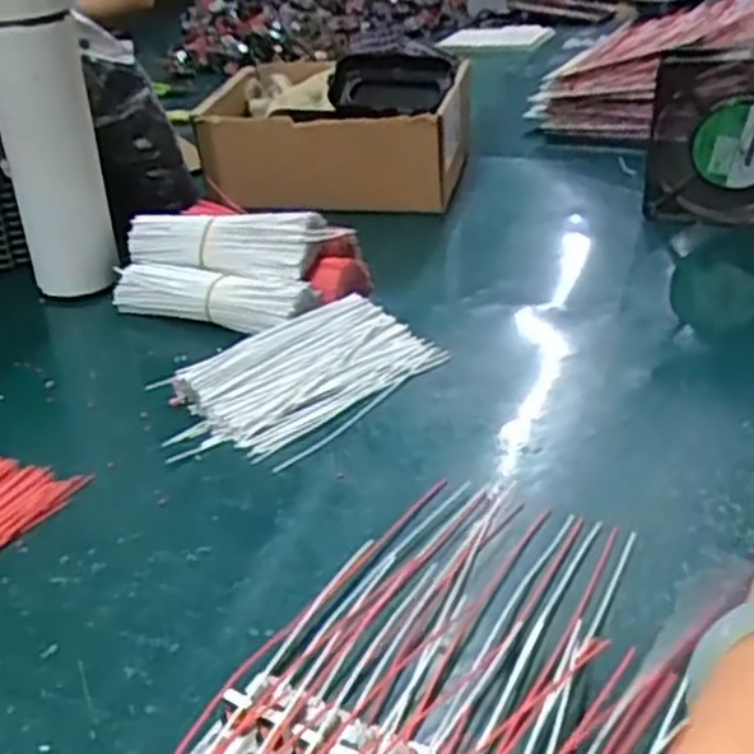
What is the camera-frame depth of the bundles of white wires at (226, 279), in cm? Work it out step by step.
Edges: (118, 278), (368, 272)
Physical size across the view ≈ 17.5 cm
Apparent size = √((368 - 118)² + (278 - 272)²) = 250 px
Focal length ≈ 890 px
Depth = focal length · physical size / apparent size = 890 · 17.5 / 250 = 62.3 cm
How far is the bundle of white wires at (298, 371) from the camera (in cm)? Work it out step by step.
Edges: (166, 461), (426, 338)
Physical size across the view ≈ 16.8 cm
Apparent size = √((426 - 166)² + (461 - 338)²) = 288 px
Depth = focal length · physical size / apparent size = 890 · 16.8 / 288 = 51.9 cm
